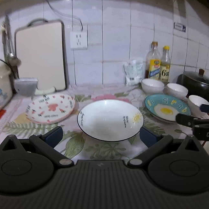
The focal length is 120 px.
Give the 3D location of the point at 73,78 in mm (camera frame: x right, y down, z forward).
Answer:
(-167, -144, 631)

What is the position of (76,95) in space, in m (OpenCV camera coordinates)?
(-0.129, -0.041, 0.547)

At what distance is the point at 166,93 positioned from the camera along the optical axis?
0.586 meters

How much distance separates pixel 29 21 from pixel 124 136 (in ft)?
2.245

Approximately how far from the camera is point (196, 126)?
13.8 cm

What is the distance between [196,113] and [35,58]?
780 mm

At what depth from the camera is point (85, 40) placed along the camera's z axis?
0.532 meters

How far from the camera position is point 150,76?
2.080 ft

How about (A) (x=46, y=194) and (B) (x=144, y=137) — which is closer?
(A) (x=46, y=194)

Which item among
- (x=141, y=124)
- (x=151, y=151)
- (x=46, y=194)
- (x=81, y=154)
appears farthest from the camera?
(x=141, y=124)

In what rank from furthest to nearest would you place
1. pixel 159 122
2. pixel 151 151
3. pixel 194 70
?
1. pixel 194 70
2. pixel 159 122
3. pixel 151 151

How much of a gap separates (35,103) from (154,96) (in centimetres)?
50.7

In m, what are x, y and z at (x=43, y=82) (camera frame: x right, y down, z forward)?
(-0.315, -0.110, 0.553)

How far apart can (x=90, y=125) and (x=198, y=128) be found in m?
0.297

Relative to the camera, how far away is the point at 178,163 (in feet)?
0.176

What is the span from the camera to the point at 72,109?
0.418 metres

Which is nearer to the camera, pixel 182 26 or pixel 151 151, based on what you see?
pixel 151 151

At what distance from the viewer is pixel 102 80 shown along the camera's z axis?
0.668 m

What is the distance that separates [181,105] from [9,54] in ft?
2.768

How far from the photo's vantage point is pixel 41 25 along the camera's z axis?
0.433 meters

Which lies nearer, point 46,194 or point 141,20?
point 46,194

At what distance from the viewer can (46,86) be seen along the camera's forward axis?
1.846 feet

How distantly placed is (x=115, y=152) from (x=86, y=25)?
1.857ft
